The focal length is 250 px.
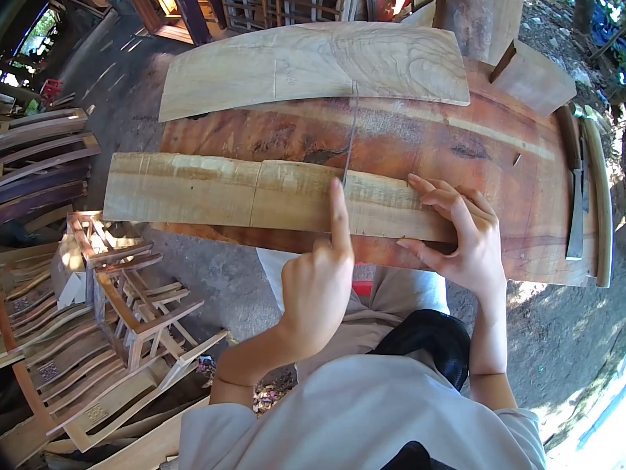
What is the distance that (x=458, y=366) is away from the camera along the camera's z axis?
32.4 centimetres

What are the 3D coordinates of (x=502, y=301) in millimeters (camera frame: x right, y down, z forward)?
(234, 82, 236)

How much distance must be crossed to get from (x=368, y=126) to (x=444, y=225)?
0.495 ft

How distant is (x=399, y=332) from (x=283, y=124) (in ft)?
1.254

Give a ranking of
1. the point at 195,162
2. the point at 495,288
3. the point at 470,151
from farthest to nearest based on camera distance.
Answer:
1. the point at 195,162
2. the point at 470,151
3. the point at 495,288

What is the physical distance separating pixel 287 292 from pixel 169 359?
64.17 inches

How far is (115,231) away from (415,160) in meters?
2.024

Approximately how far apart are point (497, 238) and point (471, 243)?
0.042 meters

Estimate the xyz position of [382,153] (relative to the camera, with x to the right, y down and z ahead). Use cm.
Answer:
(8.4, -10.0, 28.6)

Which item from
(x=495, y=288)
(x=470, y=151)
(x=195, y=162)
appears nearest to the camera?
(x=495, y=288)

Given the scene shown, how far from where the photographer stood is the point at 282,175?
28.7 cm

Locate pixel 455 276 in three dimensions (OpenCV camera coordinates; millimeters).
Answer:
(152, 44, 234)

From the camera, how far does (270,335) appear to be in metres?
0.249

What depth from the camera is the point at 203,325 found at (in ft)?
4.380

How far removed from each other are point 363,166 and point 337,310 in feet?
0.560

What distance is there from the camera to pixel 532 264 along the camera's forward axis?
243 millimetres

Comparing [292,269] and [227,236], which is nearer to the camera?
[292,269]

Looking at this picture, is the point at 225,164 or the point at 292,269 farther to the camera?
the point at 225,164

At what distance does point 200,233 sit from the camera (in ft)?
1.098

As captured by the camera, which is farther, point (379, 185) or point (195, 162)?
point (195, 162)

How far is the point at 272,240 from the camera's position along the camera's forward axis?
0.318 metres

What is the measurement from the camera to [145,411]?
84.4cm

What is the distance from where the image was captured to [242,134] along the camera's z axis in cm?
32.3
